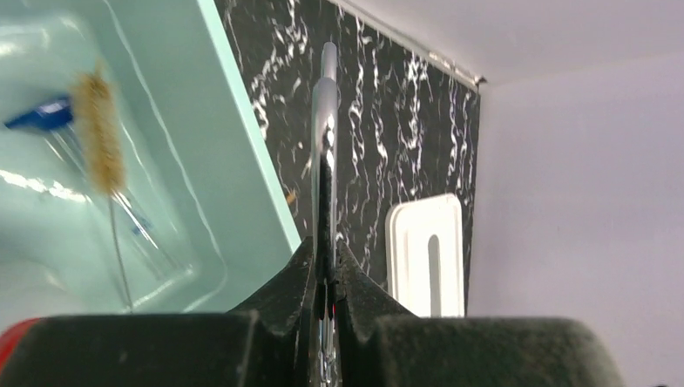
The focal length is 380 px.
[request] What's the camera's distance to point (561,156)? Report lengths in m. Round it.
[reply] 0.72 metres.
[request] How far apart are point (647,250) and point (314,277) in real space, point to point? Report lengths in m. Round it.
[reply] 0.73 metres.
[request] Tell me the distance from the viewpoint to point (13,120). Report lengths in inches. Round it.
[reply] 10 inches.
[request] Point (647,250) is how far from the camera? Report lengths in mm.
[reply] 621 millimetres.
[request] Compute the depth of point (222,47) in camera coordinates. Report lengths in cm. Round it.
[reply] 22 centimetres.
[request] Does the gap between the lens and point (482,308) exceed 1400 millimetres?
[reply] No.
